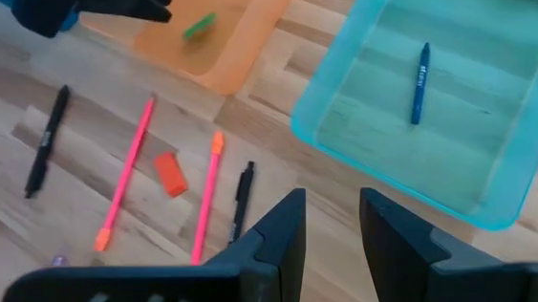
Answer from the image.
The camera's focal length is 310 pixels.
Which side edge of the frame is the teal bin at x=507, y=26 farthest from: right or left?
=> left
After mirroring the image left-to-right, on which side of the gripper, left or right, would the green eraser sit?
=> right
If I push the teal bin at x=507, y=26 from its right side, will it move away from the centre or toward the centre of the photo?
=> toward the centre
